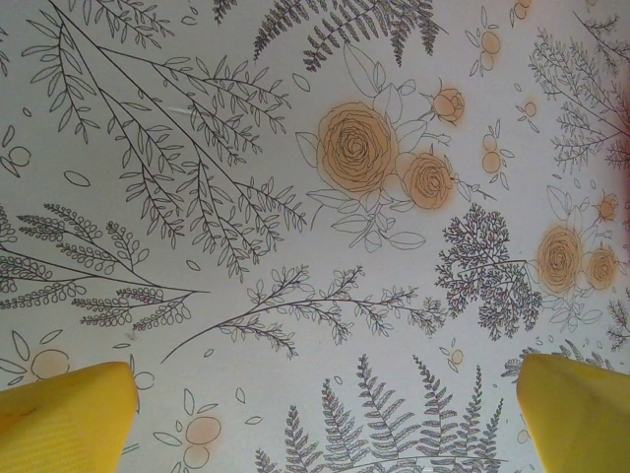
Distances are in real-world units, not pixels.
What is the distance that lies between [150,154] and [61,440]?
94 mm

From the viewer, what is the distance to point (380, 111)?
0.565 ft

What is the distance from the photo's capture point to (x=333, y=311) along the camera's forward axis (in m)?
0.166

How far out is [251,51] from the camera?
148mm

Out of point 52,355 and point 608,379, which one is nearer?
point 608,379

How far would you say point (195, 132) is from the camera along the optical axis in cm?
14.1

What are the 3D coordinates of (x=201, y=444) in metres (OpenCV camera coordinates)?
(-0.045, 0.079, 0.145)

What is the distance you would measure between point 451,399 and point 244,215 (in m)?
0.141

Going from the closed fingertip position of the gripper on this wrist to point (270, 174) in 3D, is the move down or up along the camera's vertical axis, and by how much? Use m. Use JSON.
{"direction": "up", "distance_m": 0.059}

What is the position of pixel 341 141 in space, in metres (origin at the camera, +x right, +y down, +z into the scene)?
(0.010, -0.041, 0.165)

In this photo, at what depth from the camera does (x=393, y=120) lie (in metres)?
0.175

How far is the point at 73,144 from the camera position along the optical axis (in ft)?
0.411

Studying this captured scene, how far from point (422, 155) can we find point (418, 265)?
5.3 centimetres

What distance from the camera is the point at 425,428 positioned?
18.9 centimetres

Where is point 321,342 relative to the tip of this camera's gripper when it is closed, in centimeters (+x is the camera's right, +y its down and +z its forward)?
(-0.1, 1.1, 7.0)

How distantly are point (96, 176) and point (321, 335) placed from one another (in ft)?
0.343

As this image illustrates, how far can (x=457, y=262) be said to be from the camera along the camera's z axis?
19.3 cm

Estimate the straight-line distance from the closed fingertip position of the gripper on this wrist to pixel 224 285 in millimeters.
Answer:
67

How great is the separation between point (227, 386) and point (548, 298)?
0.187 metres

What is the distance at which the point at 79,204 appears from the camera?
0.126 metres

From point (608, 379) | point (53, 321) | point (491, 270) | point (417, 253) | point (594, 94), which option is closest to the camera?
point (608, 379)

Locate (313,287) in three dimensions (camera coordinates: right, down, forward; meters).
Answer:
(-0.002, 0.021, 0.162)

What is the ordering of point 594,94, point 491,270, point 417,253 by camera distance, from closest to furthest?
point 417,253
point 491,270
point 594,94

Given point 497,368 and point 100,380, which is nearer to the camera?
point 100,380

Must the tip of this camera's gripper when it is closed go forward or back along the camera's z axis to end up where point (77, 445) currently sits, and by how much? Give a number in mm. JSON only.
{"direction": "back", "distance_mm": 20}

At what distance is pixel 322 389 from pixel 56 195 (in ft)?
0.410
